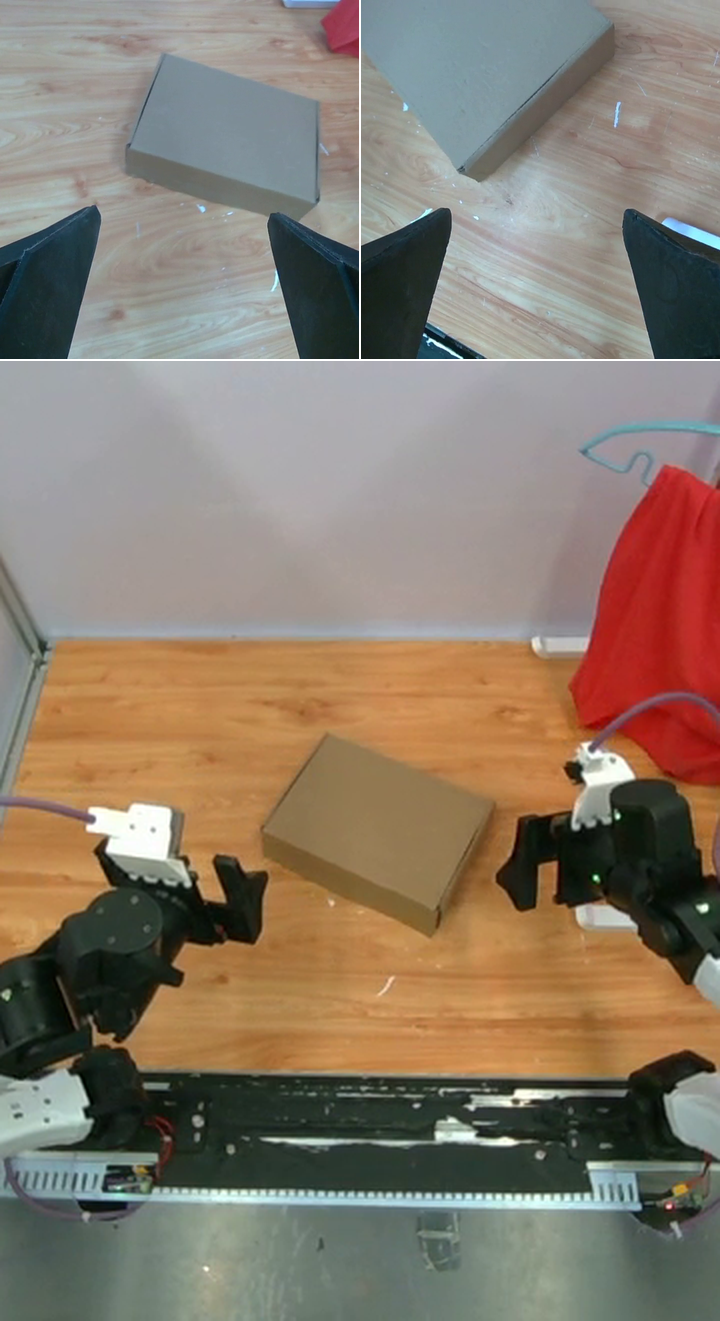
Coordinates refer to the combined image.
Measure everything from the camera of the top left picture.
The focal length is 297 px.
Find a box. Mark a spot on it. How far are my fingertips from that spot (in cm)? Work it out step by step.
Where the fingertips would meet: at (182, 216), depth ≈ 14.9 cm
Box: at (229, 143), depth ≈ 39.9 cm
Ahead = object depth − fingertip depth = 39.9 − 14.9 = 25.0 cm
Right of the fingertips ≈ 6.1 cm
Down from the fingertips ≈ -6.7 cm
Total distance = √(ahead² + right² + down²) = √(25.0² + 6.1² + (-6.7)²) = 26.6 cm
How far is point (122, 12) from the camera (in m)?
0.56
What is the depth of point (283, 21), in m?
0.65
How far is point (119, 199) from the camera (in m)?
0.40
